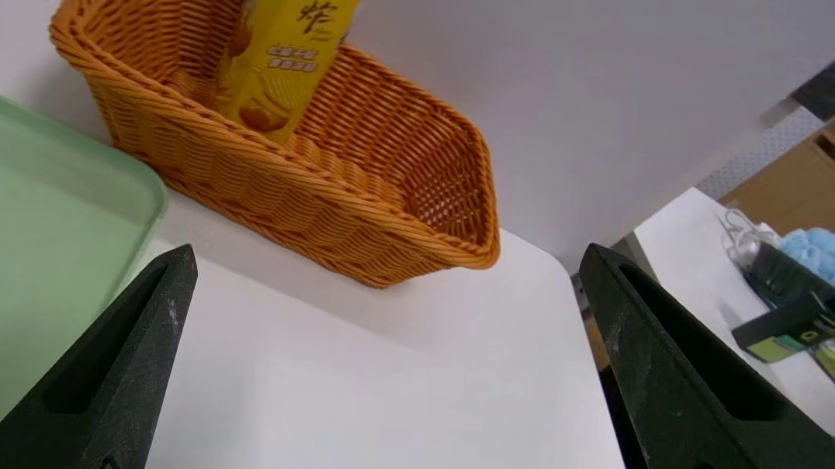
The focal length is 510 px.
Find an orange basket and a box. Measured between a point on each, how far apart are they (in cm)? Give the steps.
Orange basket: pixel (308, 194), depth: about 30.0 cm
Box: pixel (285, 62), depth: about 31.0 cm
Offset in the image plane: about 8.6 cm
Depth offset = 31.0 - 30.0 = 1.0 cm
Straight-line distance = sqrt(offset in the image plane^2 + depth offset^2) = sqrt(8.6^2 + 1.0^2) = 8.7 cm
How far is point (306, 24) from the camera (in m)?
0.292
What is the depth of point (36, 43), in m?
0.365
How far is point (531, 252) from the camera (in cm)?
54.3
